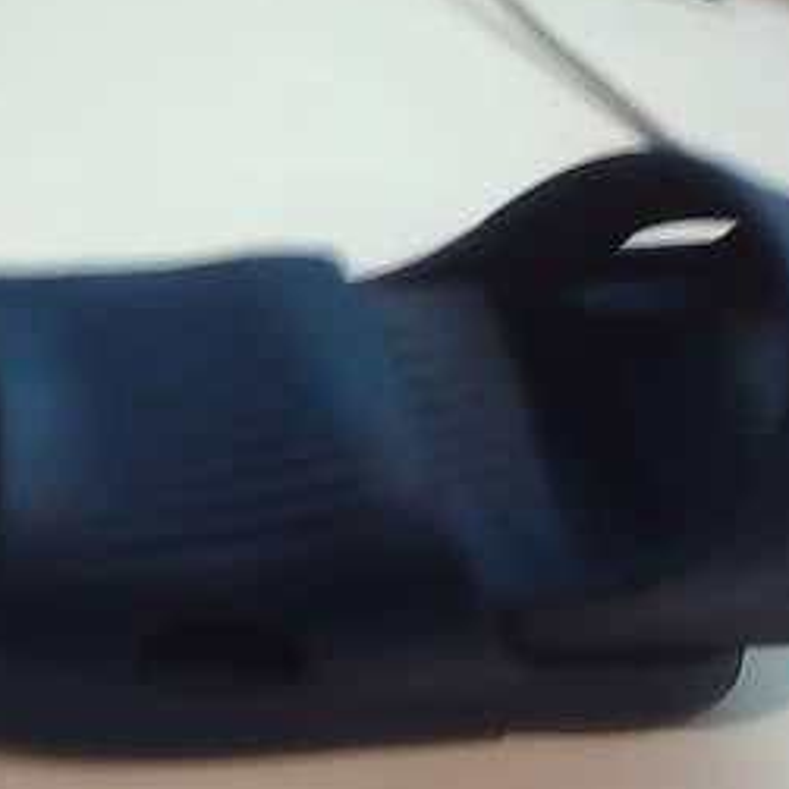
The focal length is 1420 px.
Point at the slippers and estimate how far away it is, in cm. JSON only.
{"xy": [375, 469], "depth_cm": 28.9}
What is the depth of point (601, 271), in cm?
36.2
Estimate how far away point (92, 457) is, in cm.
28.3
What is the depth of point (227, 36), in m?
0.555
